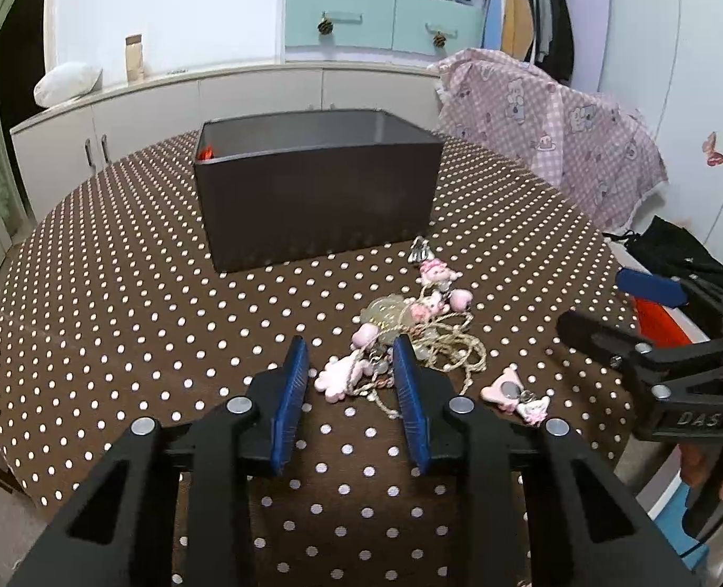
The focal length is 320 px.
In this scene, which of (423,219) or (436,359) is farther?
(423,219)

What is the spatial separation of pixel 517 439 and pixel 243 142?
236 millimetres

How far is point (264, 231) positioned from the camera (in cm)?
16.5

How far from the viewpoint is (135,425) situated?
0.06 meters

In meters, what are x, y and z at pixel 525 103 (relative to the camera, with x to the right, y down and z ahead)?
(0.446, -0.490, 0.677)

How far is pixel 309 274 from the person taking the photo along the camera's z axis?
0.18 metres

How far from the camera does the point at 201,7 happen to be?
0.78 m

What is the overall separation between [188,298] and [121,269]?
6.3cm

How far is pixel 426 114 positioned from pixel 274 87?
0.52 m

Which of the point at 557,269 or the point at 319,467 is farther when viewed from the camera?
the point at 557,269

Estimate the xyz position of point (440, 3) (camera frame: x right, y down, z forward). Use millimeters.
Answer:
(291, -995, 768)

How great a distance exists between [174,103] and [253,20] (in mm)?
583

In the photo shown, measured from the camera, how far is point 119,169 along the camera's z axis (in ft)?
0.93

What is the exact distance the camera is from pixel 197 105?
2.436 ft

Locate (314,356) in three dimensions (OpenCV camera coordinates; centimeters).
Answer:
(-2.0, 2.7, 13.9)

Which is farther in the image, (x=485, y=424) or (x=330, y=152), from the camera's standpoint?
(x=330, y=152)

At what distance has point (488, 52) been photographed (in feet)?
2.74

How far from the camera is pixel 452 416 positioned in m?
0.08

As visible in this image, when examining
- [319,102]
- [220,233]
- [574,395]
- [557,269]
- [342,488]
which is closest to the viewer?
[342,488]

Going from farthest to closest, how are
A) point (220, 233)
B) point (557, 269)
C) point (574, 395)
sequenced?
point (557, 269) → point (220, 233) → point (574, 395)

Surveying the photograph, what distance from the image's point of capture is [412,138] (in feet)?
0.66

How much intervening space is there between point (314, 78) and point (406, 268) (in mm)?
884

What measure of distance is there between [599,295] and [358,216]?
0.18m
